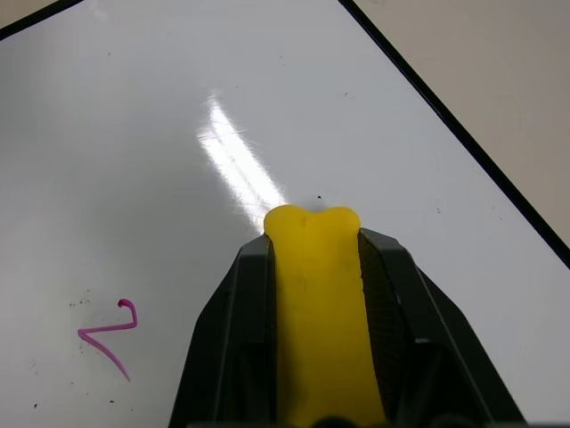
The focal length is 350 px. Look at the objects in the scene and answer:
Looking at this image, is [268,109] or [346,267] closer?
[346,267]

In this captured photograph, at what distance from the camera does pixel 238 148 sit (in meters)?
0.132

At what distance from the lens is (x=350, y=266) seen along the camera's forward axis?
0.095 metres

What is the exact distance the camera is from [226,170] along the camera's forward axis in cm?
13.0

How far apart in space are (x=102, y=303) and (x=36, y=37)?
11.3 cm

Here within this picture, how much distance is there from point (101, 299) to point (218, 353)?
3.02 inches

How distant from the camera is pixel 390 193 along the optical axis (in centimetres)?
12.7

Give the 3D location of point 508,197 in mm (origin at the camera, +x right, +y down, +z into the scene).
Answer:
(83, -6, 126)

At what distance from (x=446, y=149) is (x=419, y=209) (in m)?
0.027

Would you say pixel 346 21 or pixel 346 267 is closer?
pixel 346 267

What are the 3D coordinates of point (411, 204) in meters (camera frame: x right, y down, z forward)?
(0.047, -0.003, 0.126)

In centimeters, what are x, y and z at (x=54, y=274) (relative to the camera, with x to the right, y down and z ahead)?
(-7.9, 2.1, 12.1)

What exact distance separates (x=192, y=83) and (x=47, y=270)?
0.087m

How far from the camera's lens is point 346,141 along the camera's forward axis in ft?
0.434

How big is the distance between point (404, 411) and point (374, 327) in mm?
18

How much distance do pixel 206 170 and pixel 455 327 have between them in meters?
0.096

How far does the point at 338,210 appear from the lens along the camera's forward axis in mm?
103

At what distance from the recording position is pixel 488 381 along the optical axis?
0.058 meters

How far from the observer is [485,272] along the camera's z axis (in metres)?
0.119

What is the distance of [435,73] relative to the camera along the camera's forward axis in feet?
0.459
